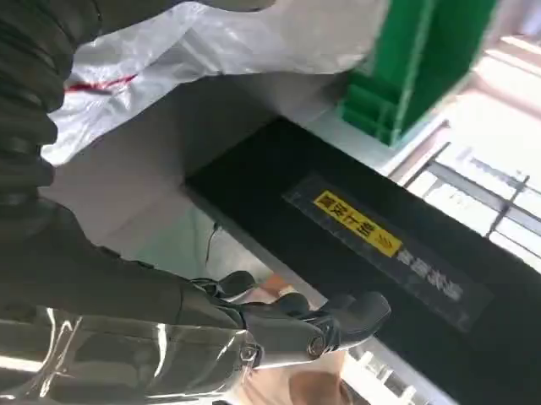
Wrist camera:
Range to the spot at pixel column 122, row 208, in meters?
About 0.38 meters.
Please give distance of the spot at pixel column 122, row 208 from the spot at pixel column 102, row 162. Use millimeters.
About 64 millimeters.
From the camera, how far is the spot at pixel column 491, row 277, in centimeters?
About 31 centimeters.
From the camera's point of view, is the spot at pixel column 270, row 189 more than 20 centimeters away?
Yep.
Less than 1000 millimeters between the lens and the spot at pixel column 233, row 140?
Yep.
